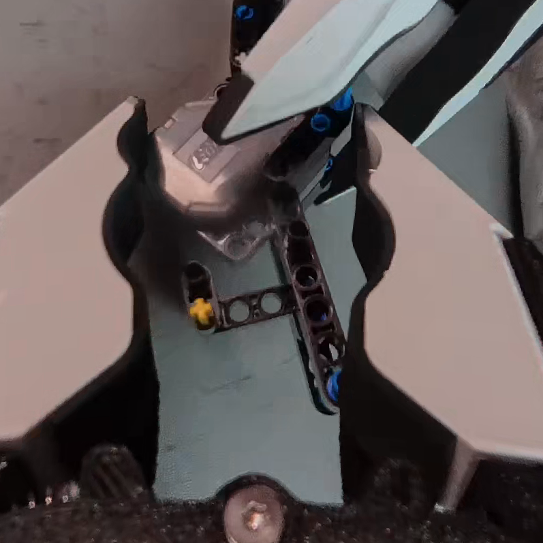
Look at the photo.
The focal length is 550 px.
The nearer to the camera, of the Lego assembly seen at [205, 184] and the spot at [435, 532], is the spot at [435, 532].
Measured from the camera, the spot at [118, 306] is 8.0 centimetres away.
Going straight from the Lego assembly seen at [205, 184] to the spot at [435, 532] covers 9.2 centimetres.
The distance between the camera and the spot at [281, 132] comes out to 13.3 centimetres.
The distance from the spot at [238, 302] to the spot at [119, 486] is 9.9 centimetres.
